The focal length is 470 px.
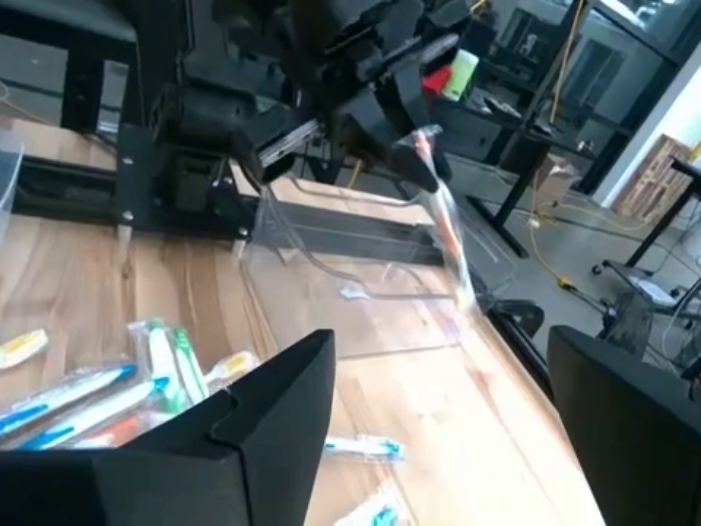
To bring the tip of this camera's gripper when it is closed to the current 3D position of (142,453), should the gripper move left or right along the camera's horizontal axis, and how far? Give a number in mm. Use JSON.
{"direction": "left", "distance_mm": 41}

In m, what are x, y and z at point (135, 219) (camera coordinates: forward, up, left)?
(0.459, 0.040, 0.196)

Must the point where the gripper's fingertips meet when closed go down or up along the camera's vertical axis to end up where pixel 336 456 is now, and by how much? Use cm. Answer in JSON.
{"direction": "down", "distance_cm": 12.5}

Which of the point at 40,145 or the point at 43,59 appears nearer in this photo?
the point at 40,145

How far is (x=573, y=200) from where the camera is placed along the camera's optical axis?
492.0cm

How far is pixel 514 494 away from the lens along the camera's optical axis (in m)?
0.383

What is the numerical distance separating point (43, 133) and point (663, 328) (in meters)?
3.639

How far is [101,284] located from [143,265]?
4.5cm

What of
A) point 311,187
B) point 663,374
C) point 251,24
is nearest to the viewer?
point 663,374

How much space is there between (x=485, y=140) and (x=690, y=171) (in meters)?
1.767

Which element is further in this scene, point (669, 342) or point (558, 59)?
point (558, 59)

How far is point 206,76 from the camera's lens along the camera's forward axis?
42.3 centimetres

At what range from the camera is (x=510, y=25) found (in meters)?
3.466

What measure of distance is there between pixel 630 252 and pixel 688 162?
48.45 inches

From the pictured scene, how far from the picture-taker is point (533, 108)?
2946mm

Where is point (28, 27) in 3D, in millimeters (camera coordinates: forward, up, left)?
(720, 333, 451)

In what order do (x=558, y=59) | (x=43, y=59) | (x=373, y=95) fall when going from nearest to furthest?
1. (x=373, y=95)
2. (x=43, y=59)
3. (x=558, y=59)

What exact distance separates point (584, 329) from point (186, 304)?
271.4cm

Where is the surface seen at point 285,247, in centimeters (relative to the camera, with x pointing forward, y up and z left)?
(41.4, 1.3, 5.4)

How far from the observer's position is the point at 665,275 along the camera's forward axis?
3754mm

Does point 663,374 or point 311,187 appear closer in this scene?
point 663,374

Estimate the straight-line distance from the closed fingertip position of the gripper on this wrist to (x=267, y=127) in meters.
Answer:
0.223

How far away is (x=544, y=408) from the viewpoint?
49.6 cm

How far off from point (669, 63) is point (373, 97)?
18.139 ft

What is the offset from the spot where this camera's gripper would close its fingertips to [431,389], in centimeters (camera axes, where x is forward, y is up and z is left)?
(34.8, -10.4, -5.7)

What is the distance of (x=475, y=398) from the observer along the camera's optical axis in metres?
0.468

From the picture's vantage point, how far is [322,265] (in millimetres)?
563
